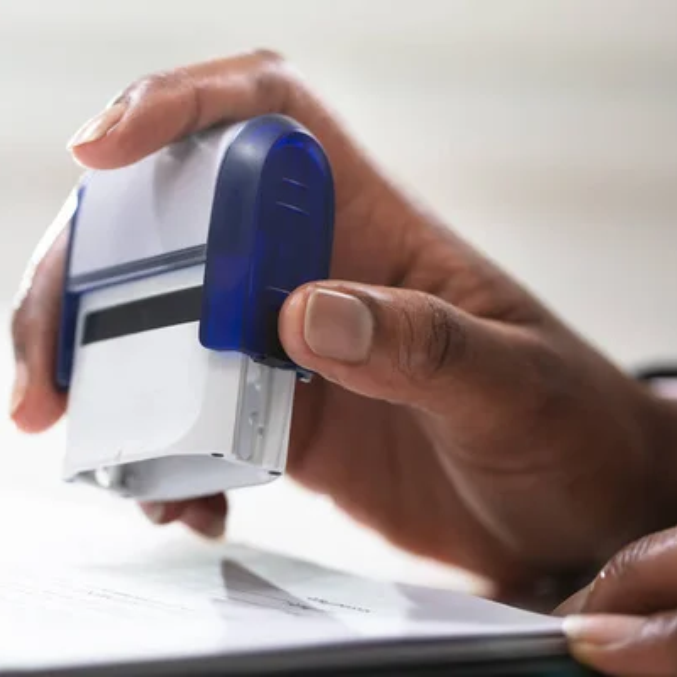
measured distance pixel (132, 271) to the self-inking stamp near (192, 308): 28 mm.
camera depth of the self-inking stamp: 354 mm.
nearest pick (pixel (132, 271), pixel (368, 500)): Pixel (132, 271).
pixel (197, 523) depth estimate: 469 mm.
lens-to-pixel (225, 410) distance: 342 mm.
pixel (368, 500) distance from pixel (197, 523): 56 mm.
